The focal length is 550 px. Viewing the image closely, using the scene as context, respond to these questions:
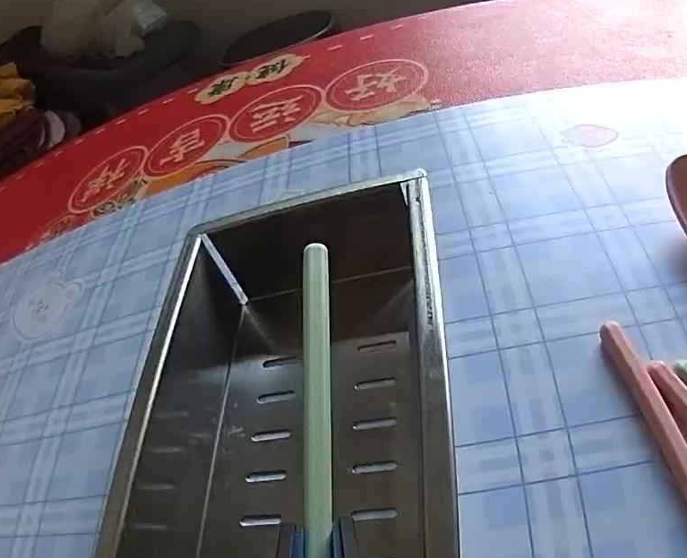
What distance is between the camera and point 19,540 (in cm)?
18.4

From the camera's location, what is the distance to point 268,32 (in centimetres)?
105.2

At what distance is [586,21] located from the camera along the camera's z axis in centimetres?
36.9

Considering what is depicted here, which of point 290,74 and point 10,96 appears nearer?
point 290,74

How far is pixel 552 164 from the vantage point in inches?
9.76

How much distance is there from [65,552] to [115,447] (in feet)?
0.158

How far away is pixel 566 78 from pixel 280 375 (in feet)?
0.828

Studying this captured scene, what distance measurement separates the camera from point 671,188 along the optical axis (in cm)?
18.9

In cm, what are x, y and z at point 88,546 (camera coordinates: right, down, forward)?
(-9.6, 9.6, 17.3)

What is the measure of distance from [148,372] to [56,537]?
88 mm

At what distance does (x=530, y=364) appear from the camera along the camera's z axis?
0.174 metres

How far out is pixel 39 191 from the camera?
0.468 metres

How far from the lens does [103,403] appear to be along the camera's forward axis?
225mm

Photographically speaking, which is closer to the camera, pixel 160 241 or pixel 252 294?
pixel 252 294

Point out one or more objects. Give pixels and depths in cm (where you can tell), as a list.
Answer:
- green chopstick [314,372]
- long steel utensil tray [137,442]: 14.8 cm

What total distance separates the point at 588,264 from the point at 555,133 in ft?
0.327

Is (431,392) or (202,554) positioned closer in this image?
(431,392)

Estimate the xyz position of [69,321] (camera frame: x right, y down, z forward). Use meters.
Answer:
(-0.152, 0.018, 0.282)
